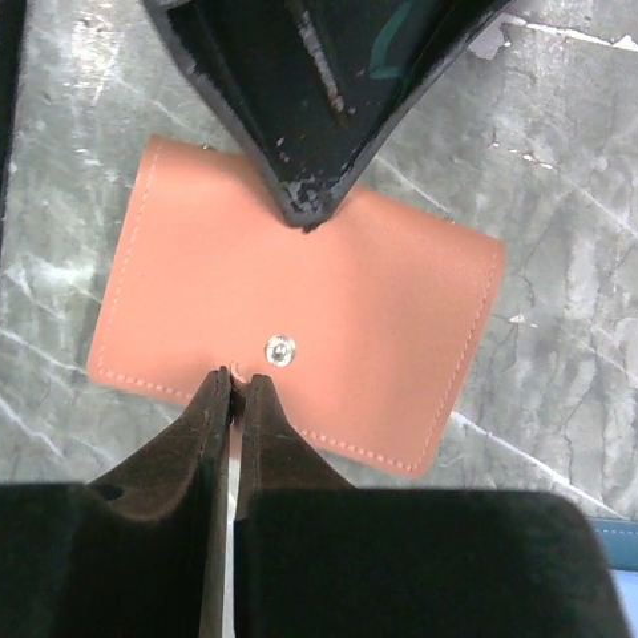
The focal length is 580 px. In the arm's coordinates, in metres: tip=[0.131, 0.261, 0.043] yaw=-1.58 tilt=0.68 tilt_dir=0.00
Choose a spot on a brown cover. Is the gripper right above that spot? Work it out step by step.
Brown cover: at (371, 289)
Going straight down, the gripper lands at: (243, 367)
Offset right in the image ≈ 0.036 m
Offset up in the image ≈ 0.023 m
Image right, in the arm's axes = (cos(yaw), sin(yaw)) = (cos(-1.58), sin(-1.58)) = (-0.009, -1.000)
Image up, in the arm's axes = (-sin(yaw), cos(yaw)) = (1.000, -0.009)
Move = offset right · image right + offset up · image up = 0.036 · (-0.009, -1.000) + 0.023 · (1.000, -0.009) = (0.023, -0.036) m
Goal = tip + move = (0.131, 0.261) + (0.023, -0.036) = (0.154, 0.225) m
Distance to move = √(0.023² + (-0.036)²) = 0.043 m
Lined up (within 0.02 m)? 0.043 ≥ 0.02, so no
